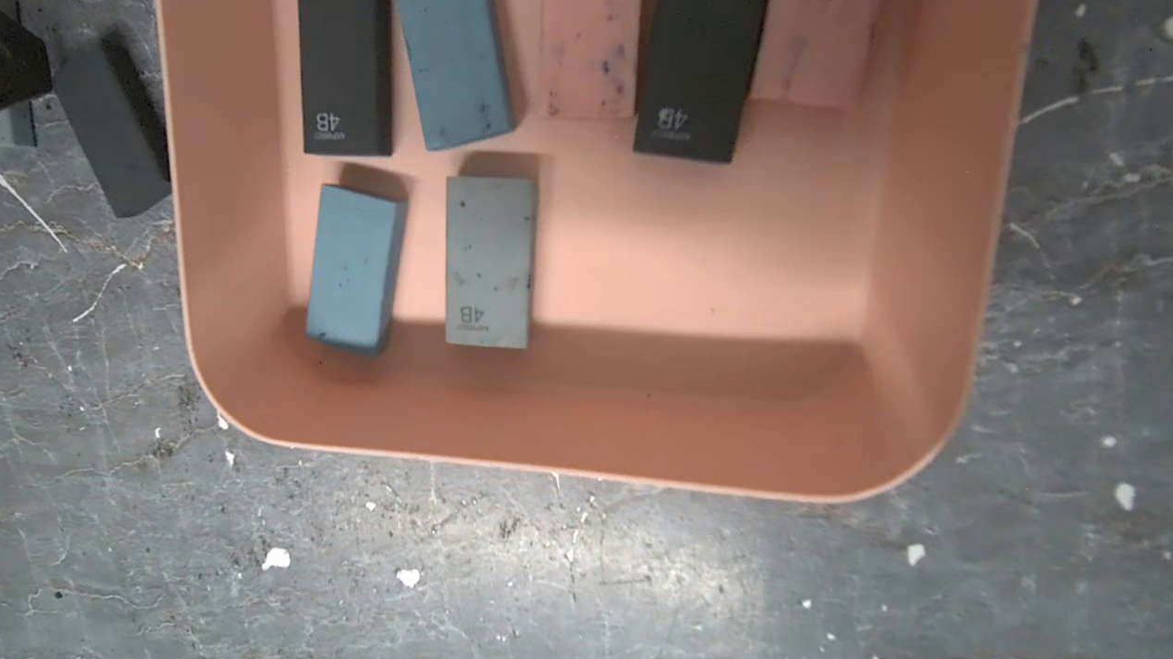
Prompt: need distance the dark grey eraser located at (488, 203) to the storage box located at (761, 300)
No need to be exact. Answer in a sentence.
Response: Taking depth into account, the dark grey eraser located at (488, 203) and the storage box located at (761, 300) are 8 cm apart.

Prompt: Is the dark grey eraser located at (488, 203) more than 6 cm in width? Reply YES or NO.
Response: NO

